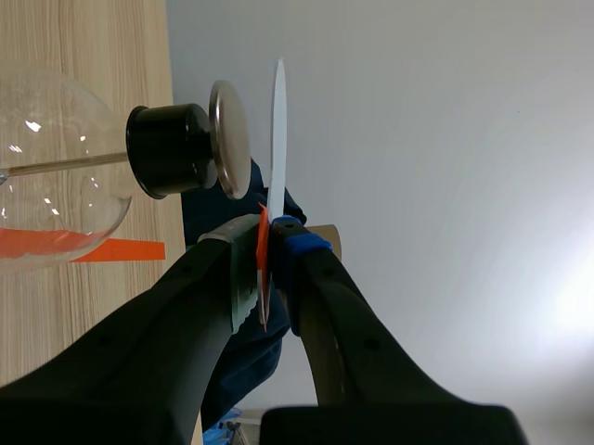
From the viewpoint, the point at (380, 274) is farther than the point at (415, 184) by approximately 23 cm.
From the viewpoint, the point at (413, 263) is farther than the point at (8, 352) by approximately 104 cm.
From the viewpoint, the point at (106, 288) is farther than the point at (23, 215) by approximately 17 cm.
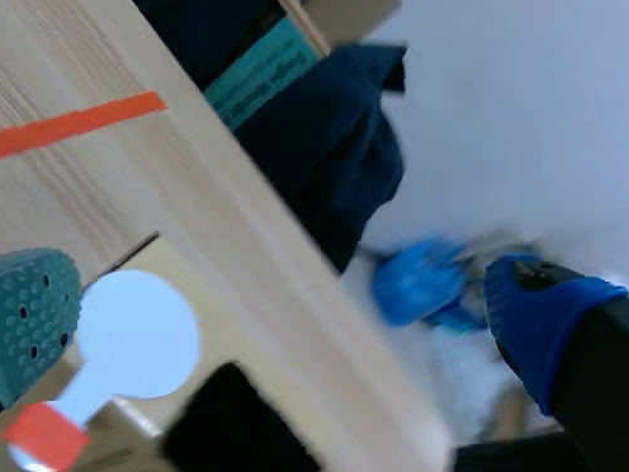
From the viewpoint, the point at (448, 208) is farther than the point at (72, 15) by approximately 138 cm.
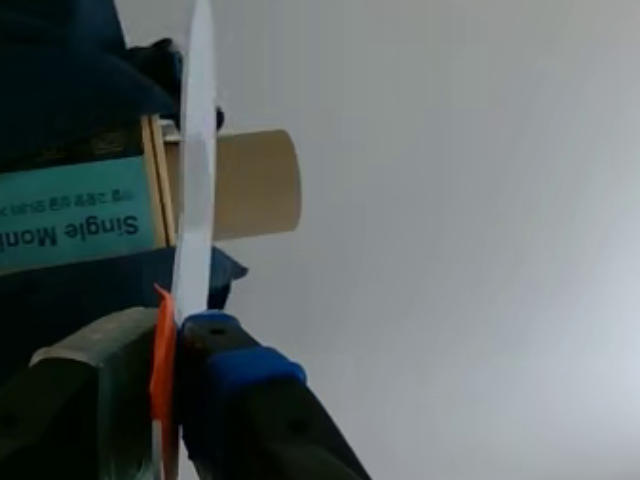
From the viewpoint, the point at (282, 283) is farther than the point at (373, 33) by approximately 34 cm.
